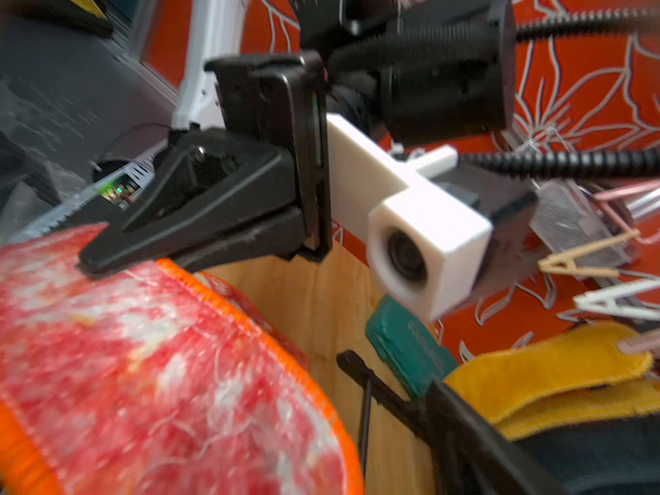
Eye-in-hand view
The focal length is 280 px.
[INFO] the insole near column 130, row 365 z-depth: 82 millimetres
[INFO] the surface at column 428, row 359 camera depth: 630 millimetres
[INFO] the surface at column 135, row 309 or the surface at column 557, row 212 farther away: the surface at column 557, row 212
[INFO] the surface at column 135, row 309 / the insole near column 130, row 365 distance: 19 millimetres
